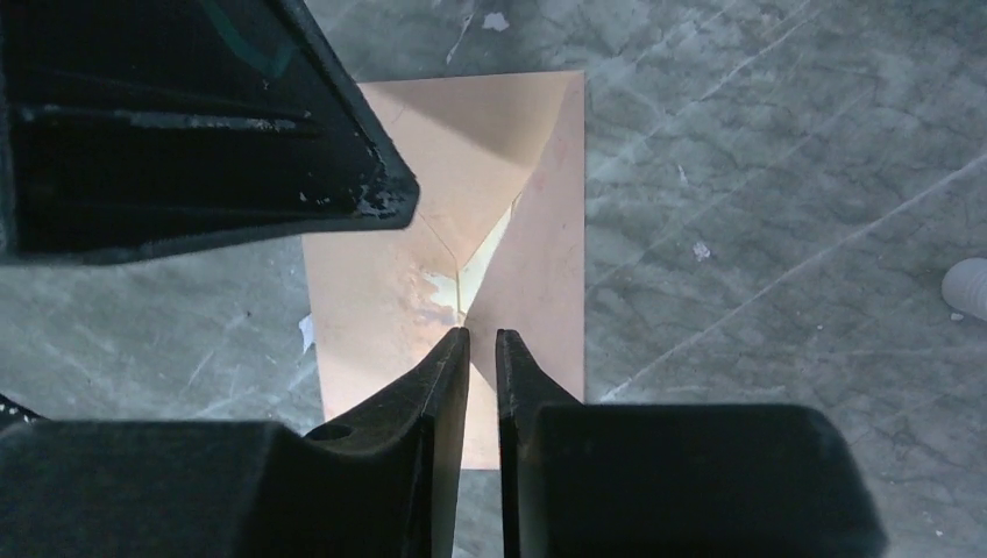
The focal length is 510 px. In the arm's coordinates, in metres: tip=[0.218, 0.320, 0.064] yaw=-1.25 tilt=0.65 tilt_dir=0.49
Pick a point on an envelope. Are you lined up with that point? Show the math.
Envelope: pixel (477, 270)
Going straight down, the gripper lands at: (506, 293)
Gap right in the image: about -0.012 m
Gap up in the image: about 0.009 m
Image right, in the arm's axes = (cos(yaw), sin(yaw)) = (cos(-1.25), sin(-1.25)) = (0.315, -0.949)
Image up, in the arm's axes = (-sin(yaw), cos(yaw)) = (0.949, 0.315)
Move = gap right * image right + gap up * image up = -0.012 * (0.315, -0.949) + 0.009 * (0.949, 0.315) = (0.005, 0.014) m
Target = tip + move = (0.218, 0.320) + (0.005, 0.014) = (0.223, 0.334) m
Length of the move = sqrt(0.005^2 + 0.014^2) = 0.015 m
Lined up (within 0.02 m)? 0.015 < 0.02, so yes
